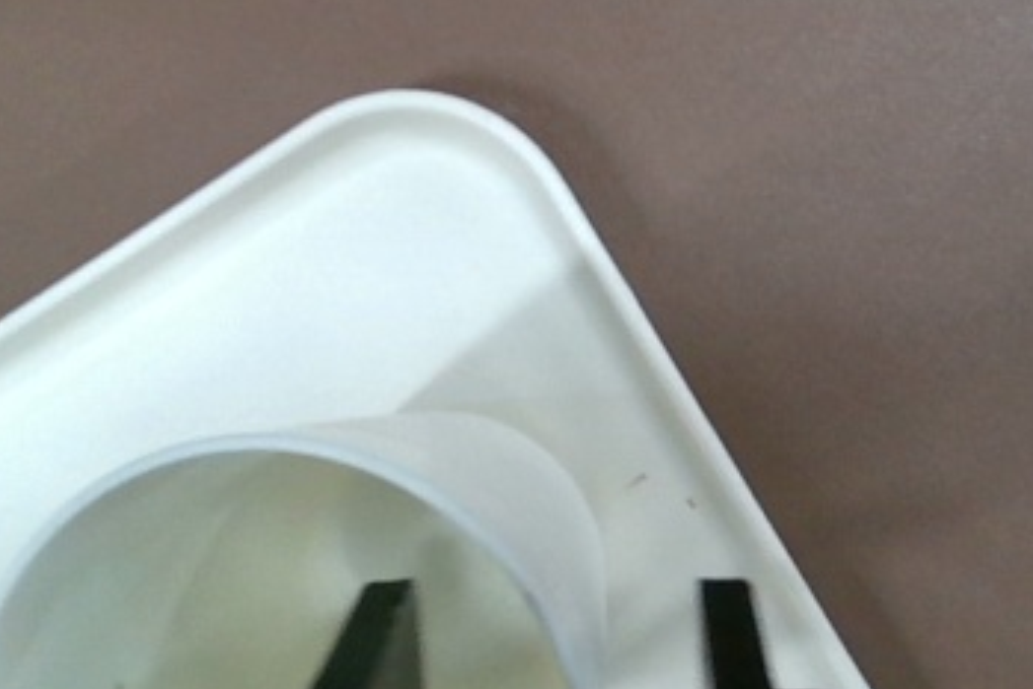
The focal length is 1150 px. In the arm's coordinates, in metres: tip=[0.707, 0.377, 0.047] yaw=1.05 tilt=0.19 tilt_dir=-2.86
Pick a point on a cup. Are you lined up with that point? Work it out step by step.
Cup: at (208, 572)
Where the gripper would land: (581, 587)
Offset right in the image ≈ -0.059 m
Offset up in the image ≈ 0.004 m
Image right, in the arm's axes = (cos(yaw), sin(yaw)) = (cos(1.05), sin(1.05)) = (0.498, 0.867)
Image up, in the arm's axes = (-sin(yaw), cos(yaw)) = (-0.867, 0.498)
Move = offset right · image right + offset up · image up = -0.059 · (0.498, 0.867) + 0.004 · (-0.867, 0.498) = (-0.033, -0.049) m
New position = tip + move = (0.707, 0.377) + (-0.033, -0.049) = (0.674, 0.328) m
Length of the move = √((-0.033)² + (-0.049)²) = 0.059 m
Lined up (within 0.02 m)? 0.059 ≥ 0.02, so no
